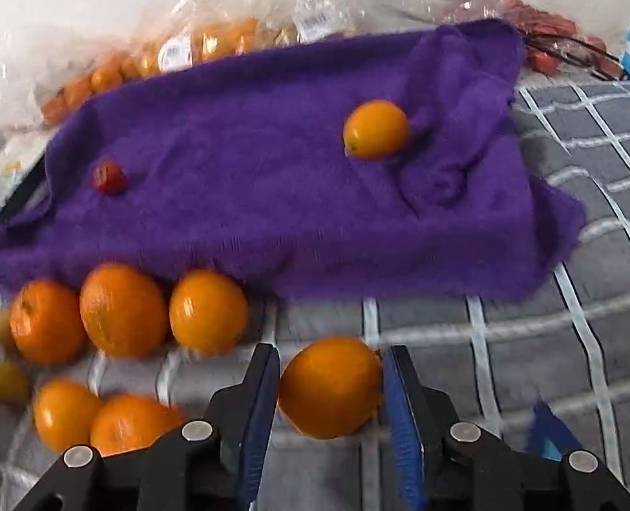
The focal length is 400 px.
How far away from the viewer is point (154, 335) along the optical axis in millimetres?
157

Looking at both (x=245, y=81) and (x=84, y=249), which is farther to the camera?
(x=245, y=81)

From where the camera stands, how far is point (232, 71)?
298 mm

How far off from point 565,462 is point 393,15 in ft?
1.148

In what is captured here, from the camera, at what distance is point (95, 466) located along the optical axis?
6.4 cm

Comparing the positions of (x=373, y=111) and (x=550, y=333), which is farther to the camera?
(x=373, y=111)

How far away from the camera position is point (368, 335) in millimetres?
152

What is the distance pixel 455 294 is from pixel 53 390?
170mm

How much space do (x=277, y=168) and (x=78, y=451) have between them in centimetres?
18.9

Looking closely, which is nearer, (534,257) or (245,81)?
(534,257)

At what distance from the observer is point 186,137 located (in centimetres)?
28.1

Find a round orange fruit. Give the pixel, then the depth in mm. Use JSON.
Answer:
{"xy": [331, 388], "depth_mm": 105}

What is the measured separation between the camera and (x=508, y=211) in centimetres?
13.2

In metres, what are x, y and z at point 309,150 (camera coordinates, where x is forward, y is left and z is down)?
(0.233, 0.003, -0.063)

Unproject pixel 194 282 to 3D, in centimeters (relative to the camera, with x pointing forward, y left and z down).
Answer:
(15.3, 4.8, 1.1)

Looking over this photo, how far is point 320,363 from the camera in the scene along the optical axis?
0.356 ft

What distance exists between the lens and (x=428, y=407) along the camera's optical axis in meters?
0.085

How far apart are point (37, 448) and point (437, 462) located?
179 mm

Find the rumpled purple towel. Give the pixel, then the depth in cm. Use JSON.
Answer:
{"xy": [260, 204], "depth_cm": 21.0}
